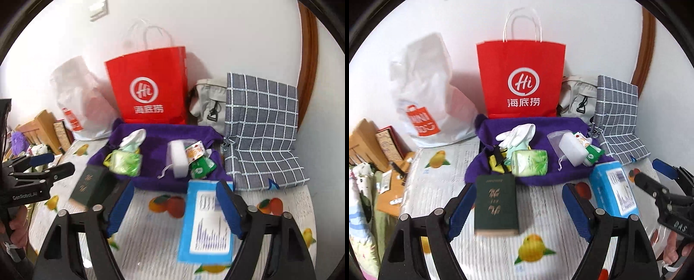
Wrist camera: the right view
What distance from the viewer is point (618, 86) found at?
317mm

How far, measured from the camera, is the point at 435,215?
63 mm

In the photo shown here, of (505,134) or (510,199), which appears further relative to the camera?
(505,134)

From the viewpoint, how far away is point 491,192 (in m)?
0.230

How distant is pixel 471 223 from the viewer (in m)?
0.243

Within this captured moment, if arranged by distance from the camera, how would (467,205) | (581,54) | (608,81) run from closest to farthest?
(467,205) < (608,81) < (581,54)

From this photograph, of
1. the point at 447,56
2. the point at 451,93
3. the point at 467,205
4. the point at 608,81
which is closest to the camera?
the point at 467,205

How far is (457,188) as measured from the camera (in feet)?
0.966

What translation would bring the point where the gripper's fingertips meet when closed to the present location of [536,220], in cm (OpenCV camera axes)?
(3.7, 11.5, 12.3)

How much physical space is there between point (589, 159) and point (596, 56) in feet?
1.370

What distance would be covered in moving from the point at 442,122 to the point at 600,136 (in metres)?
0.464

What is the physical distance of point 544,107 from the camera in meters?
0.394

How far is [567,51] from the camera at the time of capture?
0.356 metres

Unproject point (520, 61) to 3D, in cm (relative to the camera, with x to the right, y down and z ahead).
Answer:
(0.3, -21.9, 27.9)

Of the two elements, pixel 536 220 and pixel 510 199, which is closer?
pixel 510 199

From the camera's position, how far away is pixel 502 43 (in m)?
0.237

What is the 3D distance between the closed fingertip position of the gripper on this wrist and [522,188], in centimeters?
18.0

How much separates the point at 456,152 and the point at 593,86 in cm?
48.2

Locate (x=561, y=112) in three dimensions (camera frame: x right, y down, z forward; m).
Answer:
(0.158, -0.142, 0.468)

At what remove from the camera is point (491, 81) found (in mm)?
312

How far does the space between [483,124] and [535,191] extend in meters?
0.244

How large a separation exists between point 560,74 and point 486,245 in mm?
456

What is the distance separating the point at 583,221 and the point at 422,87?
339 millimetres

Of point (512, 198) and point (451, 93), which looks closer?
point (512, 198)

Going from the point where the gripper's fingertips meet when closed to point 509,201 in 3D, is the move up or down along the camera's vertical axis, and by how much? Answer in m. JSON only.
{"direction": "down", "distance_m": 0.057}

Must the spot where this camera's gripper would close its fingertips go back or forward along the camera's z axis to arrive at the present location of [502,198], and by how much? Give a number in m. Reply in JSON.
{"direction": "forward", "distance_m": 0.093}

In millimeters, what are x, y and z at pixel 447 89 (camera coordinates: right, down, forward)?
(-164, -137, 247)
